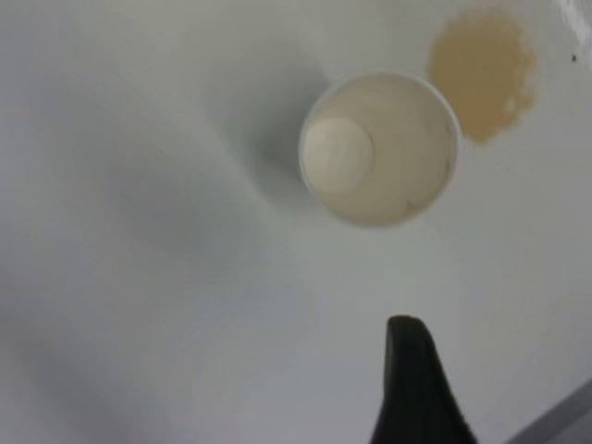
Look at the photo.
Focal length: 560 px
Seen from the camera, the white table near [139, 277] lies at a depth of 41.3 centimeters.
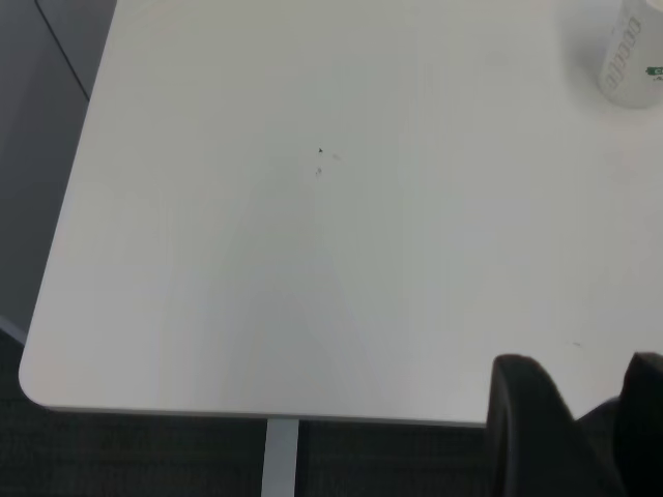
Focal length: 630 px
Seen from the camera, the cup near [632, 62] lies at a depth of 54.9 centimeters.
